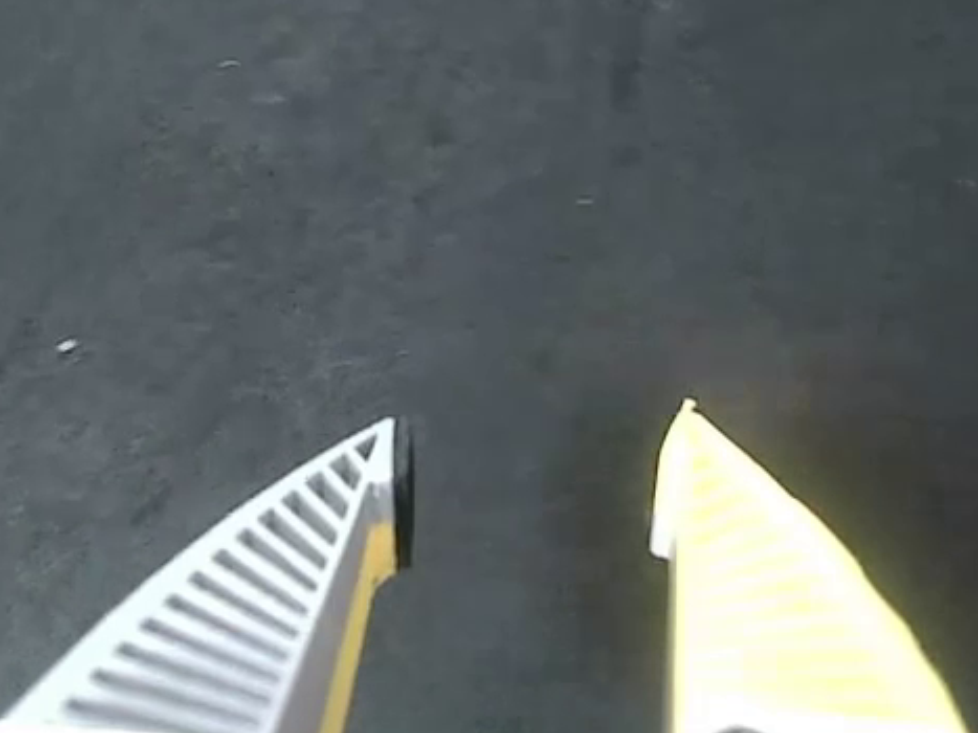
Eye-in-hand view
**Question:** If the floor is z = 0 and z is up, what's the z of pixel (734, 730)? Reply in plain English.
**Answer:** Measured up from the floor, pixel (734, 730) is at 9.1 cm.

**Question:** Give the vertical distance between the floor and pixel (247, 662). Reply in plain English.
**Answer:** Measured up from the floor, pixel (247, 662) is at 8.5 cm.

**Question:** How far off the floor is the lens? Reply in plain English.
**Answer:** The lens's height over the floor is 17.6 cm.

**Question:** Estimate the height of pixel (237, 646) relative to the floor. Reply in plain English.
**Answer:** Relative to the floor, the height of pixel (237, 646) is 8.4 cm.

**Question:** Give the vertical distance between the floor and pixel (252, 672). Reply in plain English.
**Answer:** Relative to the floor, the height of pixel (252, 672) is 8.6 cm.

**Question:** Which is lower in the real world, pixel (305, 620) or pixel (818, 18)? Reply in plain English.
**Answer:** The one that's lower is pixel (818, 18).

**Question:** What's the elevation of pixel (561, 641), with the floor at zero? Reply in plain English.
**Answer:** Relative to the floor, the height of pixel (561, 641) is 0.0 cm.

